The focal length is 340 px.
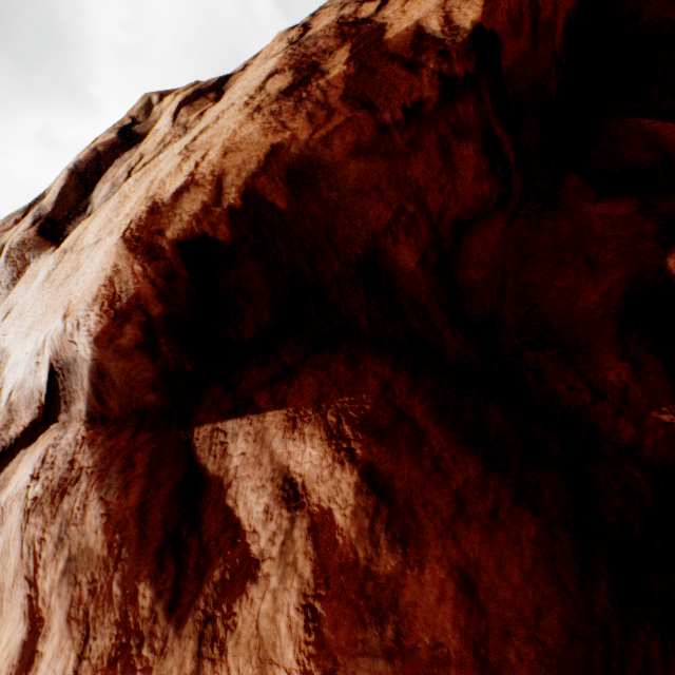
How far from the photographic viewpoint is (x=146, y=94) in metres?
9.21

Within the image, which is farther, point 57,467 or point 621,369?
point 57,467

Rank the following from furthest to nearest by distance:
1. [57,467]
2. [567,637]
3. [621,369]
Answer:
[57,467], [621,369], [567,637]

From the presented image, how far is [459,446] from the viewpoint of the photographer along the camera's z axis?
8.32 ft

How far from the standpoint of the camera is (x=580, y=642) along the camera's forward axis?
6.18 ft

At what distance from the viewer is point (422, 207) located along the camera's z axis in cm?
340

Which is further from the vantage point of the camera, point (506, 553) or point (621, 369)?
point (621, 369)

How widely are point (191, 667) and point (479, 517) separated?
1986 millimetres

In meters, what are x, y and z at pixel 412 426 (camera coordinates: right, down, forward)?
(0.58, 0.69, 2.61)

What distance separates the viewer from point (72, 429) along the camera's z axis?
324 cm

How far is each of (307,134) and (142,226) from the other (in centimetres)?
187

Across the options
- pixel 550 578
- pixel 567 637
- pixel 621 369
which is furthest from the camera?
pixel 621 369

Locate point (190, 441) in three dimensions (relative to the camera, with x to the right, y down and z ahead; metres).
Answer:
(-1.30, 0.92, 2.99)

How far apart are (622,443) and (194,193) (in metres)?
4.25

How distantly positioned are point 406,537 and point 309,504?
660mm

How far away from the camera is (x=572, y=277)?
3.02m

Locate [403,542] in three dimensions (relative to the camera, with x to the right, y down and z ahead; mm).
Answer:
(404, 1258, 2070)

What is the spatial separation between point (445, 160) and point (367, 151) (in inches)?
31.8

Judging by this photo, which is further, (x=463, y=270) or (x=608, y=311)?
(x=463, y=270)

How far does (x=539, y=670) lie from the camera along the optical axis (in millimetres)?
1768

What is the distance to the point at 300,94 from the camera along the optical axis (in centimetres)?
354

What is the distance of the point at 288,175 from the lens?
10.6ft

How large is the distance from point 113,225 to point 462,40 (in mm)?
4459
